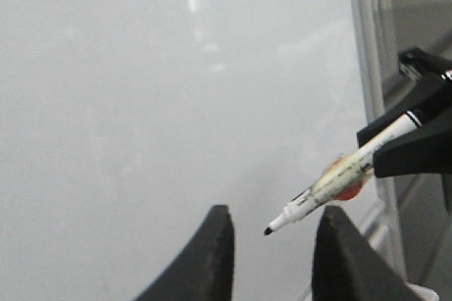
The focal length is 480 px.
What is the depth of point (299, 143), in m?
0.538
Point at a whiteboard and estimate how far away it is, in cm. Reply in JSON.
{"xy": [160, 72], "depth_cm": 36.5}
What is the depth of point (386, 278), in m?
0.082
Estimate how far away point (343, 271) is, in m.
0.084
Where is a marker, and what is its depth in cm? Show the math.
Position in the image: (349, 171)
Edges: (333, 165), (349, 186)
Apparent size = √((349 − 333)² + (186 − 165)²) = 26 px
Actual size ≈ 1.7 cm
Distance = focal length × actual size / apparent size = 480 × 1.7 / 26 = 31.4 cm
